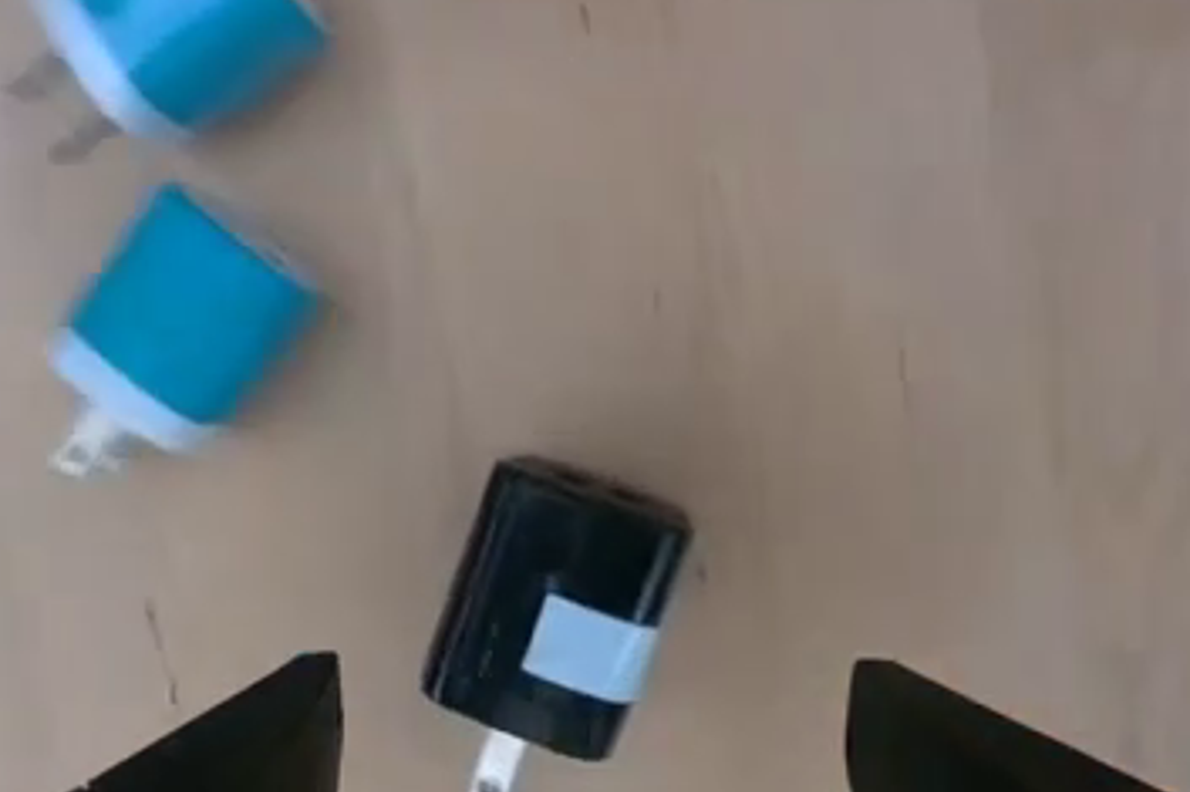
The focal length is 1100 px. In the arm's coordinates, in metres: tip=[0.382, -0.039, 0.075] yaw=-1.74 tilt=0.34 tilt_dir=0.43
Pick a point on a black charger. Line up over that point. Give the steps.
Black charger: at (554, 611)
Going straight down, the gripper lands at: (628, 616)
Error right in the image ≈ -0.010 m
Error up in the image ≈ 0.001 m
Image right, in the arm's axes = (cos(yaw), sin(yaw)) = (cos(-1.74), sin(-1.74)) = (-0.168, -0.986)
Image up, in the arm's axes = (-sin(yaw), cos(yaw)) = (0.986, -0.168)
Move = error right × image right + error up × image up = -0.010 × (-0.168, -0.986) + 0.001 × (0.986, -0.168) = (0.003, 0.010) m
Goal = tip + move = (0.382, -0.039) + (0.003, 0.010) = (0.385, -0.029) m
Distance to move = √(0.003² + 0.010²) = 0.010 m
Lined up to begin with (within 0.02 m)? 0.010 < 0.02, so yes
